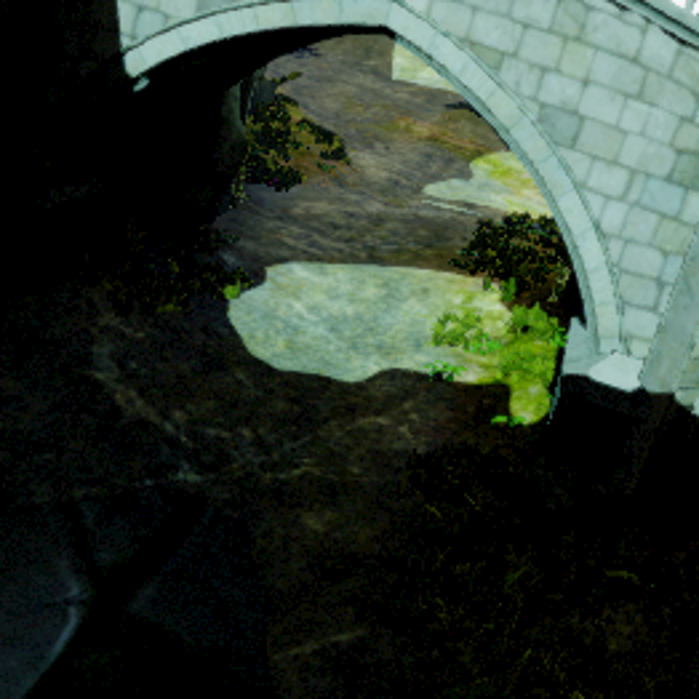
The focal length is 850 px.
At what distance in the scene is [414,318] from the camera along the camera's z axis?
15.5 m

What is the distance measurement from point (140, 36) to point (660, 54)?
6.68 meters

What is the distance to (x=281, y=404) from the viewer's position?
12.8 m

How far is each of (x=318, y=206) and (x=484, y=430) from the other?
981cm

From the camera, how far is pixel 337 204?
2127cm

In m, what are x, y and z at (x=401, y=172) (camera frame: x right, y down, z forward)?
(1.64, -5.41, 25.29)

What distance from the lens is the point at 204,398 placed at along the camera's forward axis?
40.2 ft

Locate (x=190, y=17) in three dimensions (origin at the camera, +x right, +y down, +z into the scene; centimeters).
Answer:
(-195, -428, 1103)

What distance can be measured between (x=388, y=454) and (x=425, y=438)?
66cm

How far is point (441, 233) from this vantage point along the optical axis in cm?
2011

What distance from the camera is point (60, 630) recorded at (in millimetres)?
8896

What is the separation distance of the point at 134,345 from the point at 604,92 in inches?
282

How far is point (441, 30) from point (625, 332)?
4.55m

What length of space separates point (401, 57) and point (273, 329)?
28400 millimetres

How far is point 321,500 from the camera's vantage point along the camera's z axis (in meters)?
11.1

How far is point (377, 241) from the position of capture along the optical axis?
1870 cm

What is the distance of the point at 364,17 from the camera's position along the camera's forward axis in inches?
409

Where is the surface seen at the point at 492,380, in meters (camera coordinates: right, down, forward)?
(2.33, 0.43, 13.58)
